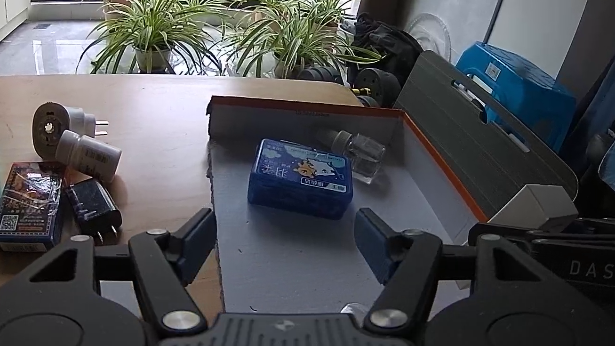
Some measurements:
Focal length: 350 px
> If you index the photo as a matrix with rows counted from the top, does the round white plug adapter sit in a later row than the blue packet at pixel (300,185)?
No
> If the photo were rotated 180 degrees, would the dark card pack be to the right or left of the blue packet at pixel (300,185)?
Right
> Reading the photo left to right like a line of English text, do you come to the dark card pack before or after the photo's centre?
Before
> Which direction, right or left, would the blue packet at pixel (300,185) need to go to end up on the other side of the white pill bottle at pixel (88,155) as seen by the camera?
Left
